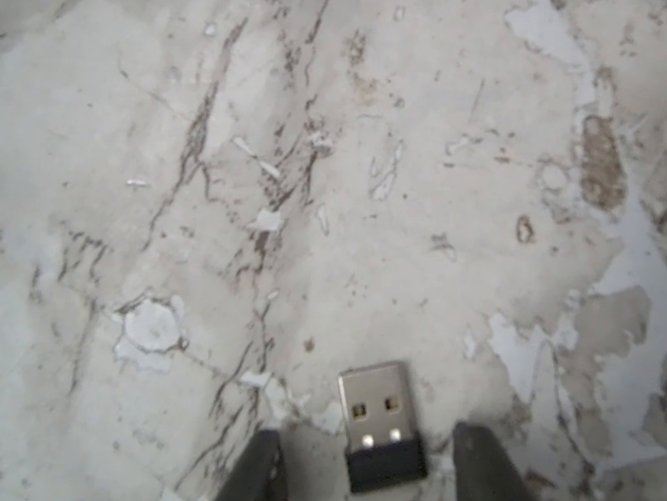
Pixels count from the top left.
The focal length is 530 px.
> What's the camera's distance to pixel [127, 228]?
108 mm.
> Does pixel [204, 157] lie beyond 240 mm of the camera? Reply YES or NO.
NO.
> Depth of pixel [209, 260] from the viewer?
107 mm.
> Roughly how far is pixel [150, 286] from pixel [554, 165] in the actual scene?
83 mm.
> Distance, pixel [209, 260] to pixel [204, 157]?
19 mm.
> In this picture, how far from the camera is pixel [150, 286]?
108 mm.
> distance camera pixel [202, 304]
107 mm.
